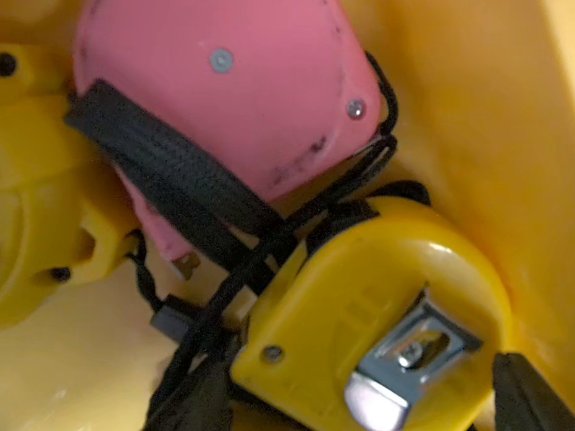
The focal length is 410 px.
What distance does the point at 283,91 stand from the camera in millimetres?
85

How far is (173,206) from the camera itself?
9.2 centimetres

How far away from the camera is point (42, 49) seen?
0.095m

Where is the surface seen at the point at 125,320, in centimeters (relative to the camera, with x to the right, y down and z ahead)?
(-4.1, 2.5, 12.3)

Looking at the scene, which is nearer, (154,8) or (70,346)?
(154,8)

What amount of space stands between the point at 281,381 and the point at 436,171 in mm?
58

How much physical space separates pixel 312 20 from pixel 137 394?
104 millimetres

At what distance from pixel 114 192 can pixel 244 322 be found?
40 millimetres

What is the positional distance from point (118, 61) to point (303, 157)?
41 mm

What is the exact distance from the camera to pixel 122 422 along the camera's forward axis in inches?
5.16

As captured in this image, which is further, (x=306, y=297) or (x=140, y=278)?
(x=140, y=278)

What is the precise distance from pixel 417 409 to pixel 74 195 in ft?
0.281

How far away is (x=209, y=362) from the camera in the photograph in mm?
100

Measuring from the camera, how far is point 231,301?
0.104 meters

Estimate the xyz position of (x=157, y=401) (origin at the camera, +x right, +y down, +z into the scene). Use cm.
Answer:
(-2.9, 4.0, 11.2)

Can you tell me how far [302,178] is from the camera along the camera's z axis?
0.090 m

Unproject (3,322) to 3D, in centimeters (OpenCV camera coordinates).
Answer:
(-5.7, 1.9, 10.0)

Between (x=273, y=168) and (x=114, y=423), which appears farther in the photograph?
(x=114, y=423)

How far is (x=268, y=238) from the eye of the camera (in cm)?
9.4

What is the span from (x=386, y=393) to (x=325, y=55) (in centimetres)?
7.0

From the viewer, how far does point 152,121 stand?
85mm
